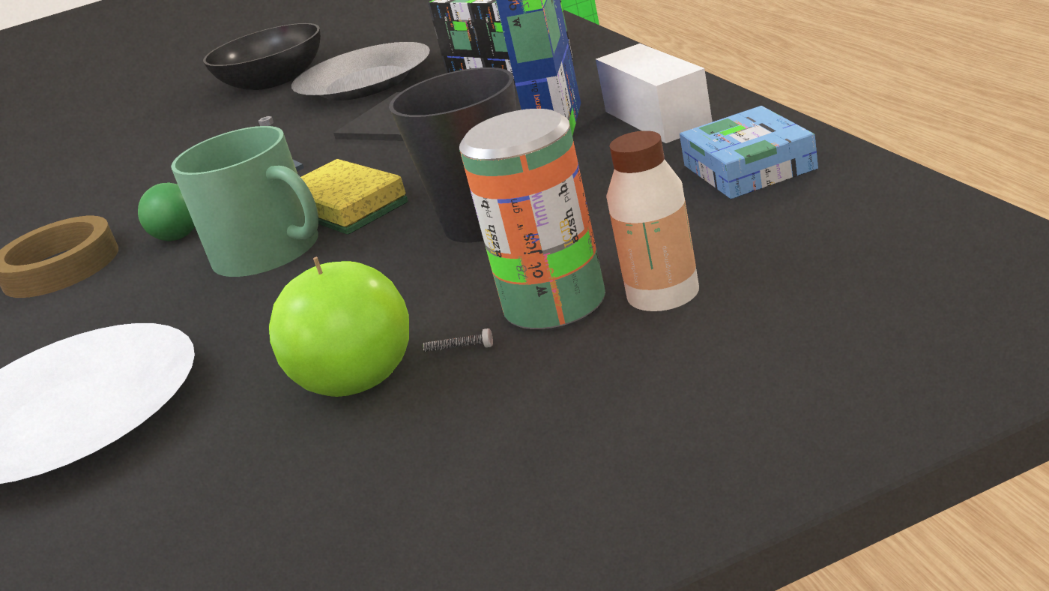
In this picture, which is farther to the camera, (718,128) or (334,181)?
(334,181)

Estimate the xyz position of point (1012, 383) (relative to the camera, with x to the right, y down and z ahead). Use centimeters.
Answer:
(23.7, 4.3, 53.4)

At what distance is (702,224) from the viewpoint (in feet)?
2.464

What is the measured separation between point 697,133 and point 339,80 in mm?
556

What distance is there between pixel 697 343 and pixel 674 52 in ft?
9.174

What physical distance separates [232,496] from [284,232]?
290 millimetres

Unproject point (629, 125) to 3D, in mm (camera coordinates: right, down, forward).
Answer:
(90, -145, 939)

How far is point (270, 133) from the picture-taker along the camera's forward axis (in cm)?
86.8

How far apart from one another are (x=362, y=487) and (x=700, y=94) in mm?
462

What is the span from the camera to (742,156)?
0.765m

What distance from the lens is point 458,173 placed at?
0.771m

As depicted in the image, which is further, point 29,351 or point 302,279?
point 29,351

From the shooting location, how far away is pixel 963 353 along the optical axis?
0.563 meters

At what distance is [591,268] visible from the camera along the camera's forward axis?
66.7 cm

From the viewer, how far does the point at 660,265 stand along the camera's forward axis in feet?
2.133

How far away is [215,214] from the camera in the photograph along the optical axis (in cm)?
82.1

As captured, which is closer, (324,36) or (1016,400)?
(1016,400)
